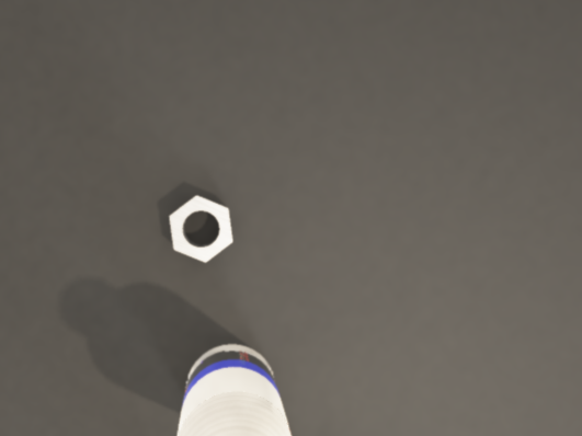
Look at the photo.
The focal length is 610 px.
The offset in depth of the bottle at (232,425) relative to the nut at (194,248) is -10.6cm.
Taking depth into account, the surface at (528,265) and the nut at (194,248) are 24.7cm apart.
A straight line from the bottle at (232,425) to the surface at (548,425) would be 28.3cm long.
